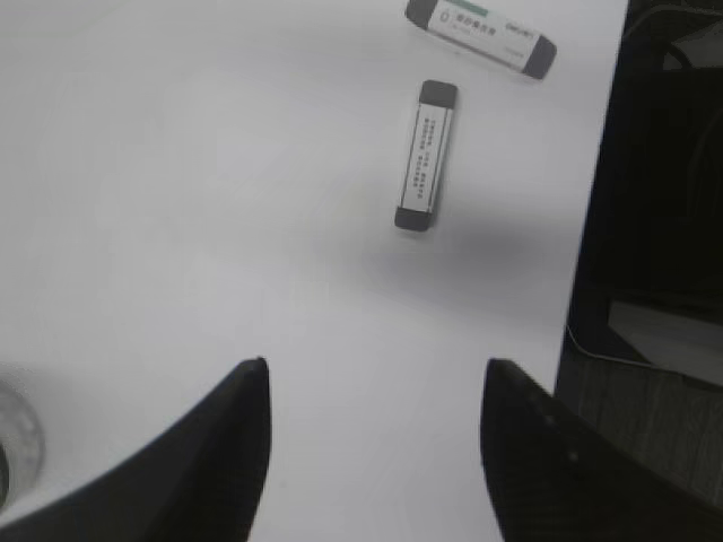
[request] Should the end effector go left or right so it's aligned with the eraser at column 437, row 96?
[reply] right
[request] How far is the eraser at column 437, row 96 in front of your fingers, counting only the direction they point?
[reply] approximately 15.3 cm
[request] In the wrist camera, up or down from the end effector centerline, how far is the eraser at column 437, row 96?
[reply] 5.2 cm up
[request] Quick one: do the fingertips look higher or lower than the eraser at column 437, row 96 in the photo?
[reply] lower
